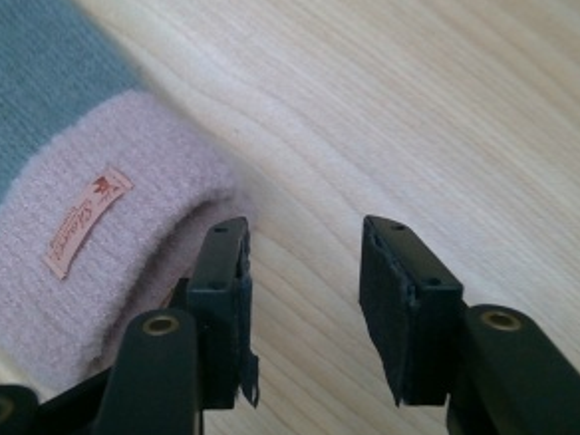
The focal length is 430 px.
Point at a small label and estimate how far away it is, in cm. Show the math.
Location: (108, 187)
Endpoints: (50, 266), (119, 174)
Size in pixels = √((119 − 50)² + (266 − 174)²) = 115 px
Real size ≈ 3.0 cm
Depth = focal length × real size ÷ size in pixels = 430 × 3.0 ÷ 115 = 11.2 cm
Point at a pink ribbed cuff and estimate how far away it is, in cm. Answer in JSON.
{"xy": [54, 320], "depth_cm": 11.0}
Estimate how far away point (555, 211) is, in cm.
16.1
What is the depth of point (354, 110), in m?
0.167
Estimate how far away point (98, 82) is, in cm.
15.7
